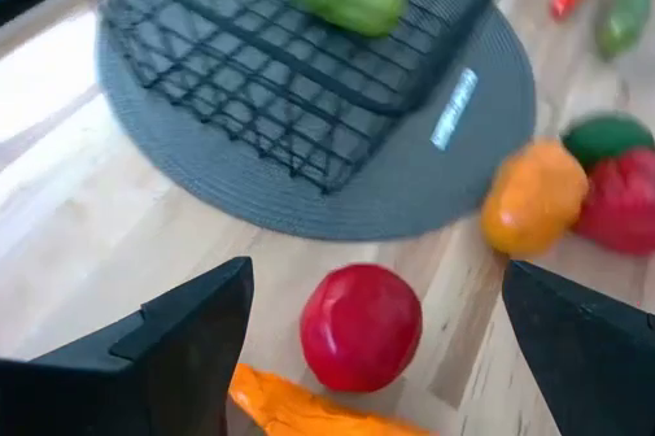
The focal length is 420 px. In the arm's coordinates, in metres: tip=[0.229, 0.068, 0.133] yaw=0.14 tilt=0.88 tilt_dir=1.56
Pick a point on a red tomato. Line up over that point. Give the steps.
Red tomato: at (362, 326)
Going straight down, the gripper lands at: (334, 352)
Gap right in the image: about 0.013 m
Gap up in the image: about 0.011 m
Image right, in the arm's axes = (cos(yaw), sin(yaw)) = (cos(0.14), sin(0.14)) = (0.990, 0.140)
Image up, in the arm's axes = (-sin(yaw), cos(yaw)) = (-0.140, 0.990)
Move = gap right * image right + gap up * image up = 0.013 * (0.990, 0.140) + 0.011 * (-0.140, 0.990) = (0.011, 0.013) m
New position = tip + move = (0.229, 0.068) + (0.011, 0.013) = (0.240, 0.081) m
Length of the move = sqrt(0.011^2 + 0.013^2) = 0.017 m
Already lined up (within 0.02 m)? 0.017 < 0.02, so yes
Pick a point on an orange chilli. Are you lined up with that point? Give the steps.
Orange chilli: at (308, 409)
Going straight down, the gripper lands at: (334, 352)
Gap right in the image: about -0.009 m
Gap up in the image: about -0.023 m
Image right, in the arm's axes = (cos(yaw), sin(yaw)) = (cos(0.14), sin(0.14)) = (0.990, 0.140)
Image up, in the arm's axes = (-sin(yaw), cos(yaw)) = (-0.140, 0.990)
Move = gap right * image right + gap up * image up = -0.009 * (0.990, 0.140) + (-0.023) * (-0.140, 0.990) = (-0.006, -0.024) m
New position = tip + move = (0.229, 0.068) + (-0.006, -0.024) = (0.223, 0.044) m
Length of the move = sqrt((-0.006)^2 + (-0.024)^2) = 0.025 m
Lined up (within 0.02 m)? 0.025 >= 0.02, so no
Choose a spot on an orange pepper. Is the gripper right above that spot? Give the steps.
Orange pepper: at (535, 201)
Going straight down, the gripper lands at: (334, 352)
Gap right in the image: about 0.124 m
Gap up in the image: about 0.094 m
Image right, in the arm's axes = (cos(yaw), sin(yaw)) = (cos(0.14), sin(0.14)) = (0.990, 0.140)
Image up, in the arm's axes = (-sin(yaw), cos(yaw)) = (-0.140, 0.990)
Move = gap right * image right + gap up * image up = 0.124 * (0.990, 0.140) + 0.094 * (-0.140, 0.990) = (0.110, 0.110) m
New position = tip + move = (0.229, 0.068) + (0.110, 0.110) = (0.339, 0.178) m
Length of the move = sqrt(0.110^2 + 0.110^2) = 0.156 m
Lined up (within 0.02 m)? 0.156 >= 0.02, so no
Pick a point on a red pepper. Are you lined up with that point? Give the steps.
Red pepper: at (633, 203)
Going straight down, the gripper lands at: (334, 352)
Gap right in the image: about 0.197 m
Gap up in the image: about 0.101 m
Image right, in the arm's axes = (cos(yaw), sin(yaw)) = (cos(0.14), sin(0.14)) = (0.990, 0.140)
Image up, in the arm's axes = (-sin(yaw), cos(yaw)) = (-0.140, 0.990)
Move = gap right * image right + gap up * image up = 0.197 * (0.990, 0.140) + 0.101 * (-0.140, 0.990) = (0.181, 0.128) m
New position = tip + move = (0.229, 0.068) + (0.181, 0.128) = (0.410, 0.196) m
Length of the move = sqrt(0.181^2 + 0.128^2) = 0.222 m
Lined up (within 0.02 m)? 0.222 >= 0.02, so no
